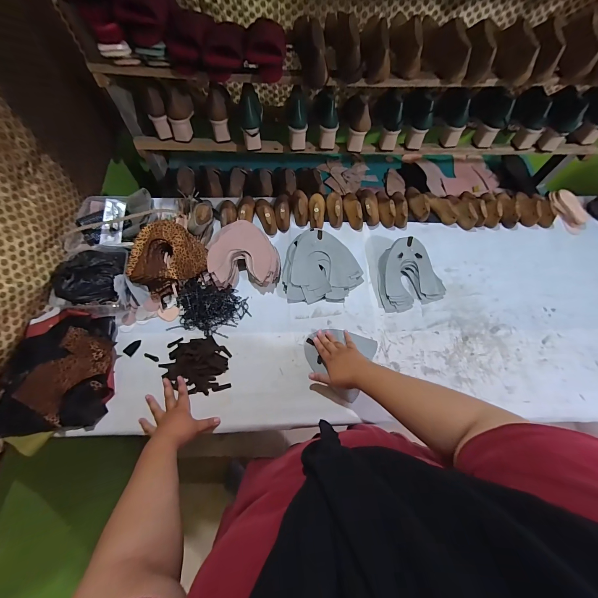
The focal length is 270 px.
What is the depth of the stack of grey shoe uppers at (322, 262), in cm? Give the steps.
Opposite edges: (282, 272), (363, 272)
Physical size ~ 22.5 cm
Apparent size = 363 - 282 = 81 px
Depth = focal length * physical size / apparent size = 270 * 22.5 / 81 = 75.0 cm
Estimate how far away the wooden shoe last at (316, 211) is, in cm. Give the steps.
Opposite edges: (316, 193), (316, 228)
Physical size ~ 10.9 cm
Apparent size = 228 - 193 = 35 px
Depth = focal length * physical size / apparent size = 270 * 10.9 / 35 = 84.1 cm
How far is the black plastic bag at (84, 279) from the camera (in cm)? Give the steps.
Opposite edges: (53, 272), (123, 272)
Physical size ~ 17.2 cm
Apparent size = 123 - 53 = 70 px
Depth = focal length * physical size / apparent size = 270 * 17.2 / 70 = 66.3 cm
